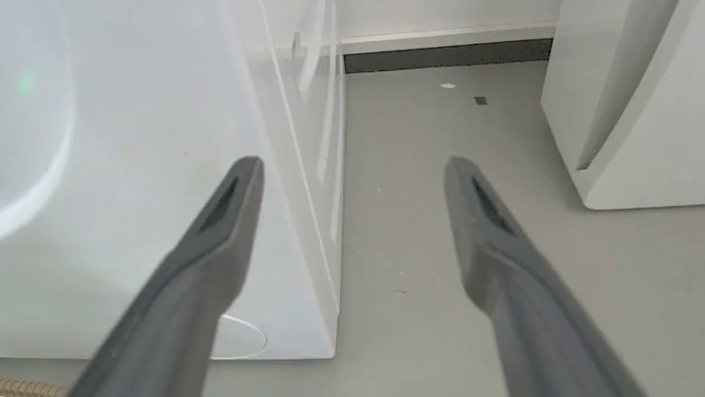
<question>distance from camera to the spot at pixel [232, 103], in inches? A rough figure will do. Number only.</question>
<answer>9</answer>
<question>distance from camera to the spot at pixel [465, 369], in inches? A rough figure will do. Number only.</question>
<answer>19</answer>
<question>distance from camera to the spot at pixel [429, 63], in inches? A rough figure will do. Number only.</question>
<answer>32</answer>
<question>distance from camera to the spot at pixel [72, 198], in inches? A rough figure will do. Number only.</question>
<answer>11</answer>
<question>distance from camera to the spot at pixel [129, 273], in inches? A rough figure will do. Number only.</question>
<answer>14</answer>
<question>distance from camera to the spot at pixel [46, 130], in inches? A rough figure will do. Number only.</question>
<answer>10</answer>
<question>What's the depth to the spot at pixel [666, 190], in inches? A rough figure will do. Number only.</question>
<answer>21</answer>
<question>what's the real distance the spot at pixel [429, 63] to the spot at pixel [46, 130]
I need it in inches. A rough figure will do. Number only.</question>
<answer>26</answer>
